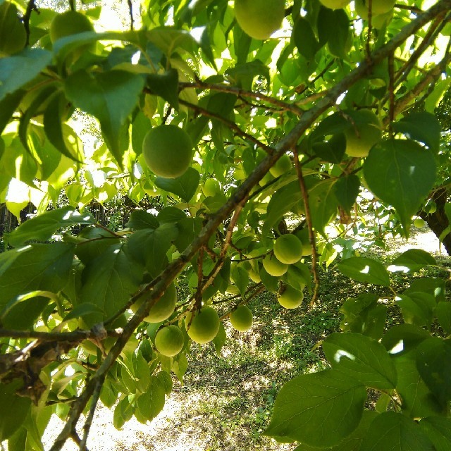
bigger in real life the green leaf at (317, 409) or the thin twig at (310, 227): the thin twig
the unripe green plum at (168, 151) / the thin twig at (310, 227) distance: 13.6 cm
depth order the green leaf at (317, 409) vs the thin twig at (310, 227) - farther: the thin twig
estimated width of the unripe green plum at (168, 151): 3.5 cm
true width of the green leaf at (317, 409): 4.7 cm
